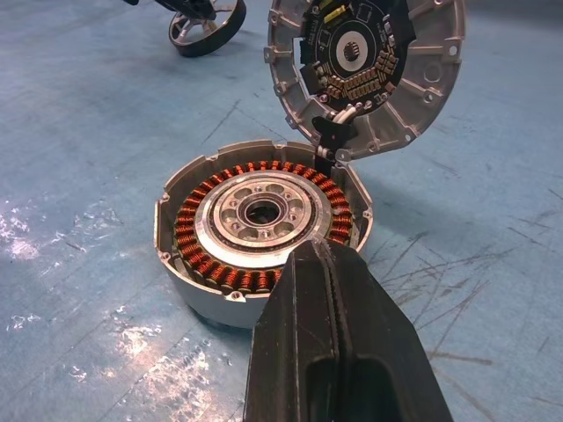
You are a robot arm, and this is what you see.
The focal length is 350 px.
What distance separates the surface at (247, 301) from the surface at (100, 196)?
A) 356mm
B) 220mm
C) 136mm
C
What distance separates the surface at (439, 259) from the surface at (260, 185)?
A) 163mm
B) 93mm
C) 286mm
B
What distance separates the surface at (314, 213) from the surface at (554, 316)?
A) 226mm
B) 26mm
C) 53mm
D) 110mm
D
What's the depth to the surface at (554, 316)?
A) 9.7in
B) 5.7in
B
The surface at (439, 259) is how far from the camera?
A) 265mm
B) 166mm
B
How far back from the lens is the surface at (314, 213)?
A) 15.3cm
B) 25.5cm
A
